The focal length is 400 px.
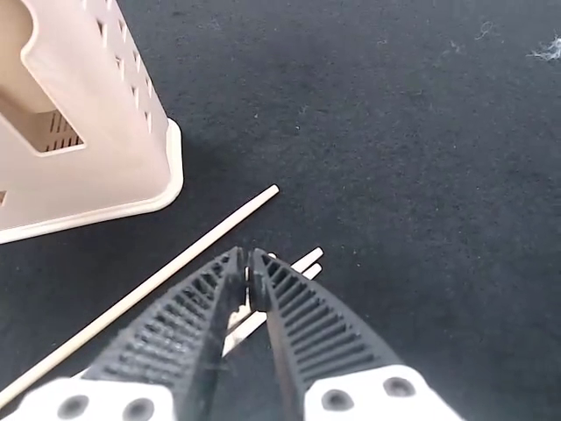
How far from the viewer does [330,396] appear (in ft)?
0.25

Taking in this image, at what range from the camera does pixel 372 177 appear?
8.34 inches

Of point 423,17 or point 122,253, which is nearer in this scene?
point 122,253

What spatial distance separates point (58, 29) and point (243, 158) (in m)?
0.12

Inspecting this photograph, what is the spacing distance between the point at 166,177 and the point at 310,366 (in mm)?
154

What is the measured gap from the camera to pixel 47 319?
0.20 m

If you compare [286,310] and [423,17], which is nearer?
[286,310]

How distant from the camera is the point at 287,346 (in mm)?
91

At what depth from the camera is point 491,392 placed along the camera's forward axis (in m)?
0.15

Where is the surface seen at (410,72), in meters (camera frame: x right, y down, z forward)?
(0.084, -0.083, 0.248)

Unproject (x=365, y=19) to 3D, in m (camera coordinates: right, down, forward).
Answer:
(0.064, -0.130, 0.281)

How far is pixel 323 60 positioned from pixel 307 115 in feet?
0.16

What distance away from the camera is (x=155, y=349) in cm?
8.8

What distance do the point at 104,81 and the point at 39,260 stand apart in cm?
11.3

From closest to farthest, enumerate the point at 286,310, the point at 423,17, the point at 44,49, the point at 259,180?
the point at 286,310 → the point at 44,49 → the point at 259,180 → the point at 423,17

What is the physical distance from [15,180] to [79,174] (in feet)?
0.09

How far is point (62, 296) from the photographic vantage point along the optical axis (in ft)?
0.66

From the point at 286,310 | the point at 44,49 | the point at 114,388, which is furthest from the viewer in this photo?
the point at 44,49

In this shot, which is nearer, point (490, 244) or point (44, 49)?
point (44, 49)

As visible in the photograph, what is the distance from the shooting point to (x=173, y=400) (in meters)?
0.07

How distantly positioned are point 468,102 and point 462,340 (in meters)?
0.14

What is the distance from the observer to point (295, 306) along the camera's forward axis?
4.12 inches

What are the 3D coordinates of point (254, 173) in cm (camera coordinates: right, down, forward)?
(-1.2, -1.8, 22.4)
